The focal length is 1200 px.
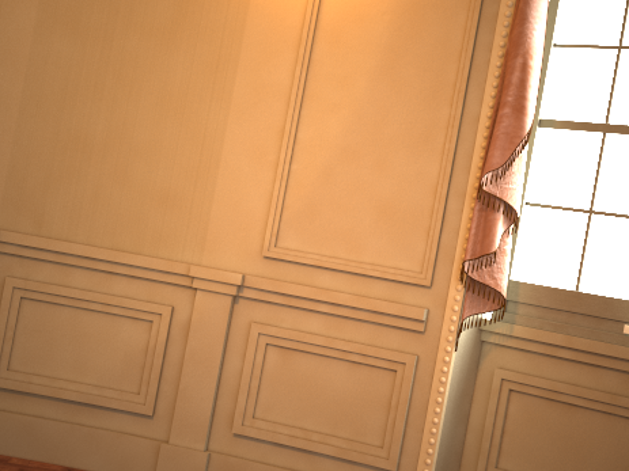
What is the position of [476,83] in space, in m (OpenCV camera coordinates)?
(0.61, -0.58, 4.56)

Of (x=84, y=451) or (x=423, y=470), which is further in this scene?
(x=84, y=451)

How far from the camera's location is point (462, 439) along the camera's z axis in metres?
4.71

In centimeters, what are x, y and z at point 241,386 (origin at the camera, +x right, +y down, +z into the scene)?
(-29, 59, 476)

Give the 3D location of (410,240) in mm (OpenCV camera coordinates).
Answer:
(370, 21, 4614)

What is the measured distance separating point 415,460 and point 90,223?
1609 millimetres

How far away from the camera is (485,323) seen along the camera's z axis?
454 centimetres

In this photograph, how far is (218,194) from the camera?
484cm

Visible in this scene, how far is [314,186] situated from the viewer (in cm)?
476

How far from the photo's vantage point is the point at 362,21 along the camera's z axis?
475cm

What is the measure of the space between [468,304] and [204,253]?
109cm

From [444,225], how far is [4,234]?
5.76 feet

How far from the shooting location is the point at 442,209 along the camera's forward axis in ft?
14.9

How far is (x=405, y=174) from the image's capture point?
464 centimetres

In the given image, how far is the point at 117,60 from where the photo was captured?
490cm

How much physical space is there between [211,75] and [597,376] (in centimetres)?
192

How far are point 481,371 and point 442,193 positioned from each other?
0.73 metres

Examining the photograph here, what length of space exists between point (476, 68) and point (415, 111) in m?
0.29

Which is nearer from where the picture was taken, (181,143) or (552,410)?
(552,410)

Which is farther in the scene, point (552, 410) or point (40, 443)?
point (40, 443)

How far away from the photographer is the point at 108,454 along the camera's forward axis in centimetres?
483
